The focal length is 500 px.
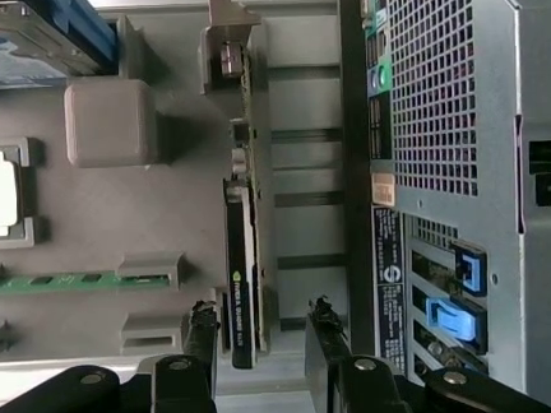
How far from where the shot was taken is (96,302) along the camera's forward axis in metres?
0.307

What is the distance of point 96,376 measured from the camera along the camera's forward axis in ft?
0.320

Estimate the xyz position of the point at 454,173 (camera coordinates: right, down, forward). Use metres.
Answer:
(0.069, -0.013, 0.198)

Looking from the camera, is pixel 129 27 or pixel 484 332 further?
pixel 129 27

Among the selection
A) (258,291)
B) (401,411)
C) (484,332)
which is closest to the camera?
(401,411)

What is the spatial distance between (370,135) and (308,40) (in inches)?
2.87

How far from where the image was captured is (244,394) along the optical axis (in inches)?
12.89

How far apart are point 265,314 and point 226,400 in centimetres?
11.0

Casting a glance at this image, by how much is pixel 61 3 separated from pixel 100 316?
20.1 cm

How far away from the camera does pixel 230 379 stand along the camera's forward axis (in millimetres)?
326

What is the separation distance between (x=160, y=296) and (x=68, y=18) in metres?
0.181

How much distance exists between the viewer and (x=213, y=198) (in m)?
0.309

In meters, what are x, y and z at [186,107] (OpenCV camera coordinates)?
(-0.055, -0.061, 0.303)

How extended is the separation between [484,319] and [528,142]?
6.3cm

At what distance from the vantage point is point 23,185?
0.952ft

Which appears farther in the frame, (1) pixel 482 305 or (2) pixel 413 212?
(2) pixel 413 212

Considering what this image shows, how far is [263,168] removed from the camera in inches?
12.37

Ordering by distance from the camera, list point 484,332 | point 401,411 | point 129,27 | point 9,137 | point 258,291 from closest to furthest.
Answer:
point 401,411, point 484,332, point 258,291, point 129,27, point 9,137

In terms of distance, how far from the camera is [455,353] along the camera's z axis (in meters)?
0.202

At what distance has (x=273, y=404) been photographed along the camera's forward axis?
12.98 inches

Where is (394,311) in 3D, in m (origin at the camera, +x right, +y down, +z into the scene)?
(0.072, 0.063, 0.314)

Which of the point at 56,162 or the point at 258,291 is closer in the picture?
the point at 258,291

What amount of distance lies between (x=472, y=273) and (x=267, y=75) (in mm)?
181
